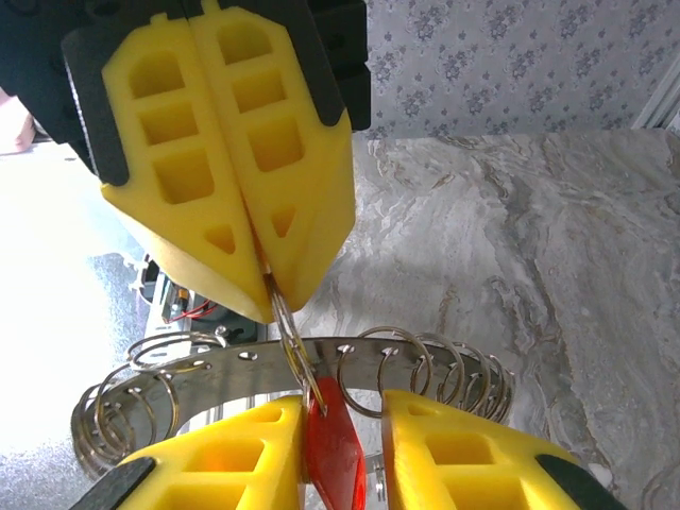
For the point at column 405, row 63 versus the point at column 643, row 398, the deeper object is the point at column 405, row 63.
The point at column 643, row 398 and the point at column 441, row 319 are 8.3 inches apart.
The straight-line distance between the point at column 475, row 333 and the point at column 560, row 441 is 5.0 inches.
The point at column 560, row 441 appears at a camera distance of 15.0 inches.
